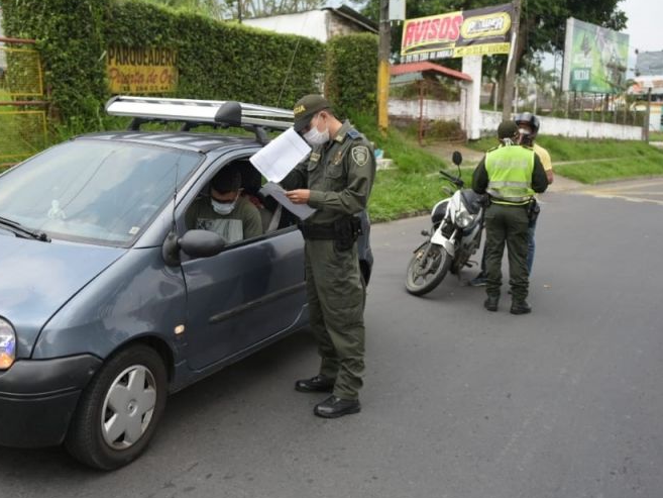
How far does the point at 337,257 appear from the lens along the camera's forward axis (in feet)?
12.4

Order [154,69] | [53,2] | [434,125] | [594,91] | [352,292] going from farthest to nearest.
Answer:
[594,91] > [434,125] > [154,69] > [53,2] > [352,292]

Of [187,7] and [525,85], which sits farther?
[525,85]

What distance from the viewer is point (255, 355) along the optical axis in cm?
469

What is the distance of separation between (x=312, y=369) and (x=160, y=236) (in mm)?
1678

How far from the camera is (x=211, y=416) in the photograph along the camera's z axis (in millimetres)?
3674

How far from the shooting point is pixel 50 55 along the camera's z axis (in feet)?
32.1

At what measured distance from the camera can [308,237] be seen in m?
3.85

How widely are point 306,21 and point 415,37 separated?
4064 millimetres

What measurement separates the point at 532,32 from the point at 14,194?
101 ft

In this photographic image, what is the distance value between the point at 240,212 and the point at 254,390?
1092mm

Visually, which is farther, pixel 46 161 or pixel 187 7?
pixel 187 7

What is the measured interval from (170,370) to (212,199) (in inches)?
43.5

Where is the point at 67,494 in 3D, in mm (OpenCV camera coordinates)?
(-1140, 1060, 2810)

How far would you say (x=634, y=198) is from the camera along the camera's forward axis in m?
17.1

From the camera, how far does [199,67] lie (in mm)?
12750

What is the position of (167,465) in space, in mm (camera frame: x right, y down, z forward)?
(-781, 1025, 3132)

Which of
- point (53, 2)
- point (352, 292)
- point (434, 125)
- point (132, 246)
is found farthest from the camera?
point (434, 125)

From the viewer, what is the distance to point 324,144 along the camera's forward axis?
3.86m

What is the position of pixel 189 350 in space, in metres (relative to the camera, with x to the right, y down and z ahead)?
(-0.72, 0.51, 3.36)

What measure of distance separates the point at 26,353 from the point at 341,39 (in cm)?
1631

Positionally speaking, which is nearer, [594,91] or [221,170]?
[221,170]

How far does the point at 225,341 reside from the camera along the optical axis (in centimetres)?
366
